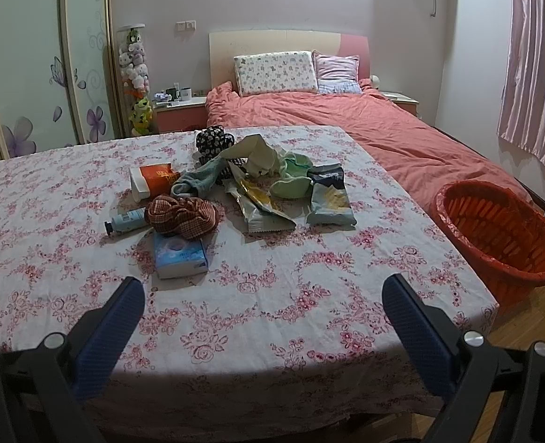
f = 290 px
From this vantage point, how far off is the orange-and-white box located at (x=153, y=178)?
38.2 cm

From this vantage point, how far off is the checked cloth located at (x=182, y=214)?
29.5 cm

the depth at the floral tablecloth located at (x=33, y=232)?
32.1 cm

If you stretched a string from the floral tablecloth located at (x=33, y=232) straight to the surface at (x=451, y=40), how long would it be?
371.2 cm

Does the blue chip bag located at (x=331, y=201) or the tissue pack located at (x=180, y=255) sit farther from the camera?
The blue chip bag

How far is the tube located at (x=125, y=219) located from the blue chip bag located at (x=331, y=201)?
26.8 cm

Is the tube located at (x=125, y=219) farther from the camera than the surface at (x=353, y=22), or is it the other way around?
The surface at (x=353, y=22)

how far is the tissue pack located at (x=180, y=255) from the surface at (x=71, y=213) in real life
23.8 cm

